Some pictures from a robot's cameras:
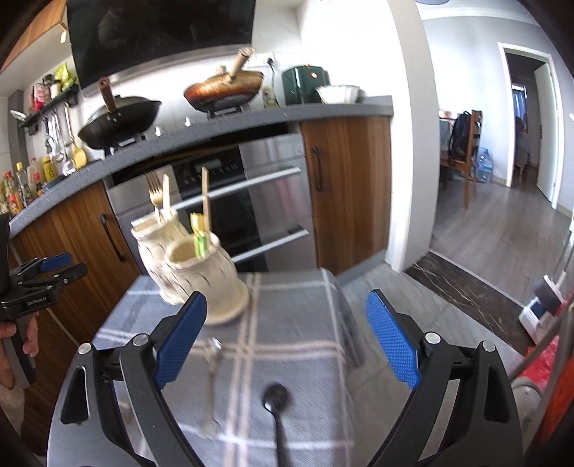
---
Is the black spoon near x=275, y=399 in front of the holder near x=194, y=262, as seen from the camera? Yes
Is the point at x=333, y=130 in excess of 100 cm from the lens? No
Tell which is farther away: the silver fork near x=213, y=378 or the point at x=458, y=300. The point at x=458, y=300
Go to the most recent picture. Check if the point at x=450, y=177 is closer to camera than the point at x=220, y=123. No
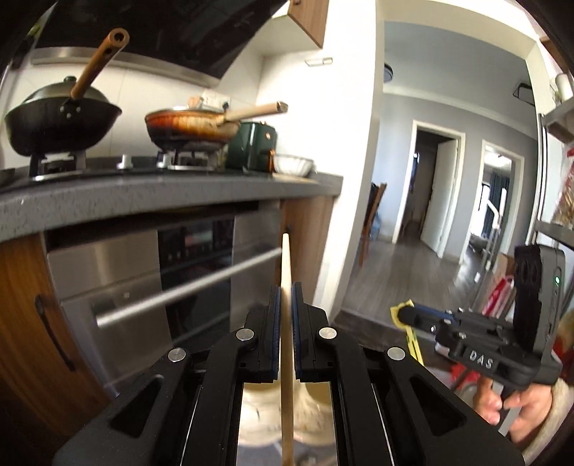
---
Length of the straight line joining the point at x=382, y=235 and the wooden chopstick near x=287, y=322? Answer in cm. 357.8 cm
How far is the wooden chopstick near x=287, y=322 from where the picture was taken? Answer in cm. 11.0 cm
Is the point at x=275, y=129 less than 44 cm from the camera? No
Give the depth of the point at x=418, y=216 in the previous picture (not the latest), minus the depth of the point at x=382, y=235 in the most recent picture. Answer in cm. -245.0 cm
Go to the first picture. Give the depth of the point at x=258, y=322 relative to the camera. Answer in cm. 29.7 cm
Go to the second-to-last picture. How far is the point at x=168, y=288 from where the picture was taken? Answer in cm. 31.2 cm
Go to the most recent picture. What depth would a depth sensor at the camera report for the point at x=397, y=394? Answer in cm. 4.5 cm
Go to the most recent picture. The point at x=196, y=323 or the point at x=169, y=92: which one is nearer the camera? The point at x=196, y=323
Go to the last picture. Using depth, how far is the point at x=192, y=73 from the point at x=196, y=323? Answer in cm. 92.8 cm
